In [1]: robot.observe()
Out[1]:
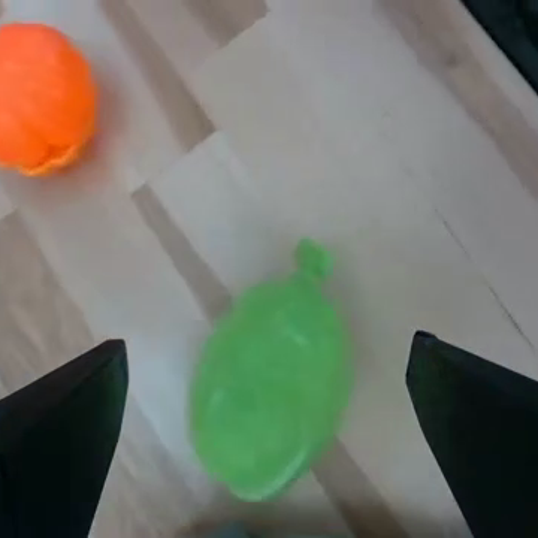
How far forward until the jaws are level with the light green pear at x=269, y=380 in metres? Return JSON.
{"value_m": 0.024}
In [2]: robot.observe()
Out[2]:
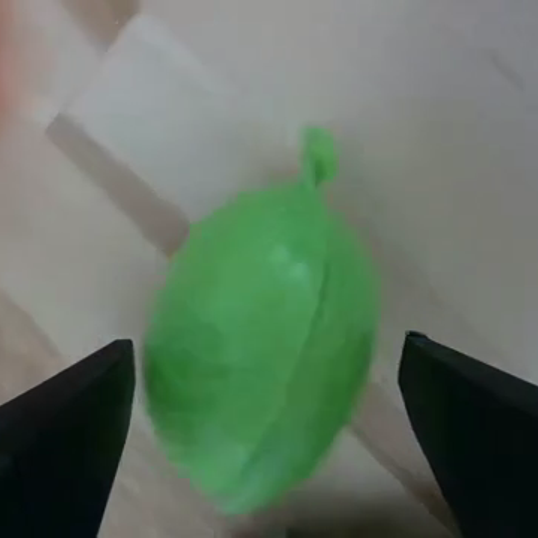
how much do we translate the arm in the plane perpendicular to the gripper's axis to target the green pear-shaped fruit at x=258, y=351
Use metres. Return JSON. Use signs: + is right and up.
{"right_m": -0.003, "up_m": 0.010}
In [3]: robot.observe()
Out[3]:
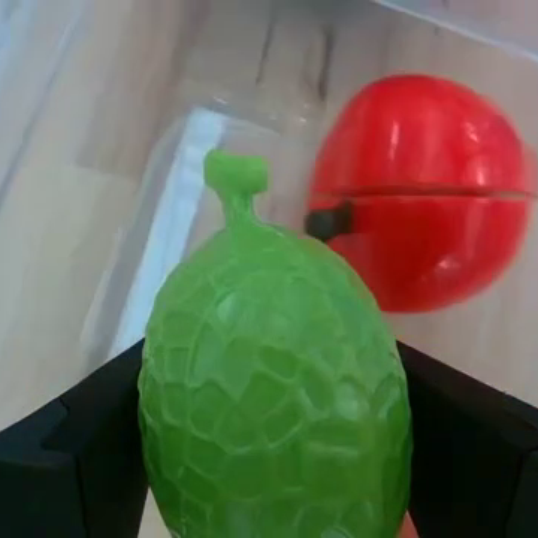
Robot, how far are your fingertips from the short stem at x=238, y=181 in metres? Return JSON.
{"value_m": 0.040}
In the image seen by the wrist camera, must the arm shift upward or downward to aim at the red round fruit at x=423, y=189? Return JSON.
{"value": "up"}
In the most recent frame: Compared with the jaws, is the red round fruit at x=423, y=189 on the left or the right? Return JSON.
{"value": "right"}
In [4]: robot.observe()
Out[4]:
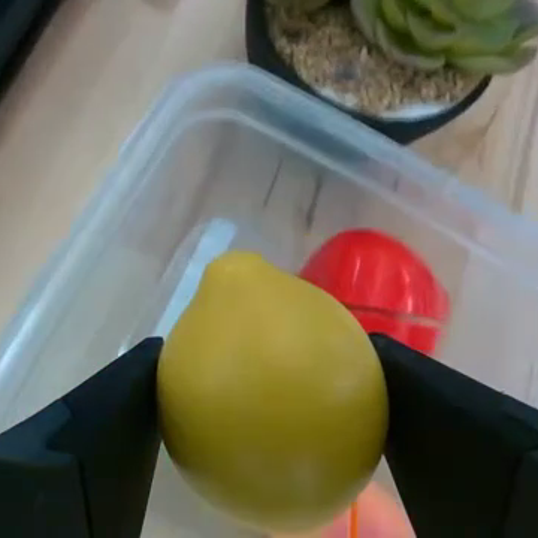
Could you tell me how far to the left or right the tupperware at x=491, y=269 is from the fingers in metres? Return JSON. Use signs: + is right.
{"right_m": 0.121}
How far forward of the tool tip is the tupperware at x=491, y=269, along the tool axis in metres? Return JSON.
{"value_m": 0.123}
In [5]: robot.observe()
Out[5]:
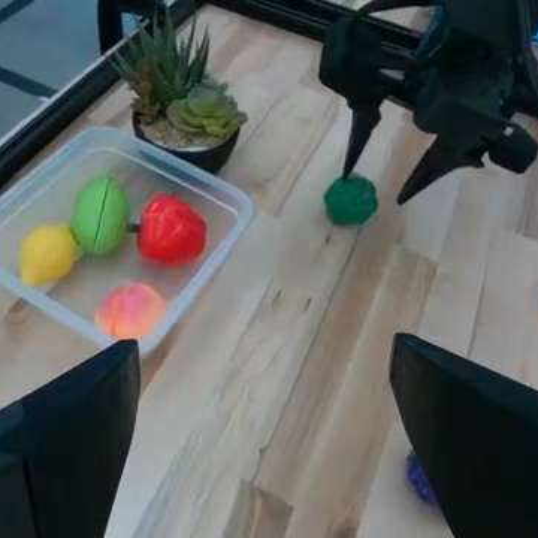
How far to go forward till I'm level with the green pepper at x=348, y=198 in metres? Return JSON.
{"value_m": 0.357}
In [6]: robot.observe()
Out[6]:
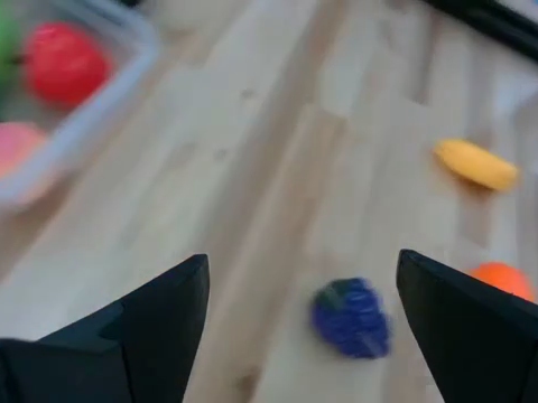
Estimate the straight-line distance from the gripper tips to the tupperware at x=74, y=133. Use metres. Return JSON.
{"value_m": 0.173}
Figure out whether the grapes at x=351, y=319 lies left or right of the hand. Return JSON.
{"value": "right"}
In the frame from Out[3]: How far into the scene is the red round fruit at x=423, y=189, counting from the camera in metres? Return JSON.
{"value_m": 0.107}
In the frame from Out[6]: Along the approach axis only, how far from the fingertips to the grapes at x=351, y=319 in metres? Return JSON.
{"value_m": 0.098}
